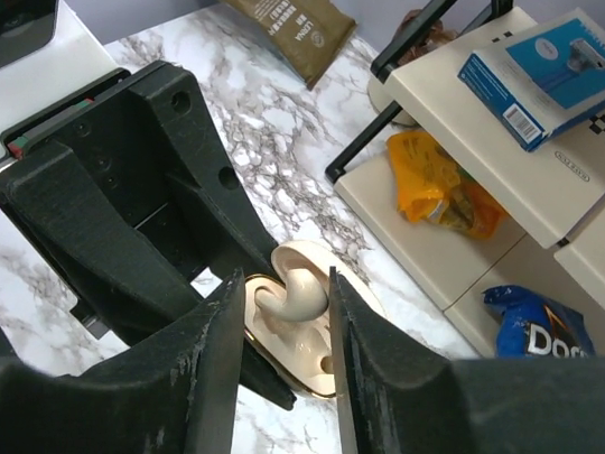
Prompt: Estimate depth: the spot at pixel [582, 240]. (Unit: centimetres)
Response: 39.7 cm.

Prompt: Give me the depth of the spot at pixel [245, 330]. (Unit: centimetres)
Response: 15.6 cm.

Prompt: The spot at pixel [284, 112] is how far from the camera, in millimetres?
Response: 697 mm.

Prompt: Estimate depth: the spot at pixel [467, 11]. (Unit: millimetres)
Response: 641 mm.

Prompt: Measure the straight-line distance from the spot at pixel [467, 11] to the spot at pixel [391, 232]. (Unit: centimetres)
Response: 35.0 cm.

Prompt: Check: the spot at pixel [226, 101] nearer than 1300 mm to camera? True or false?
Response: True.

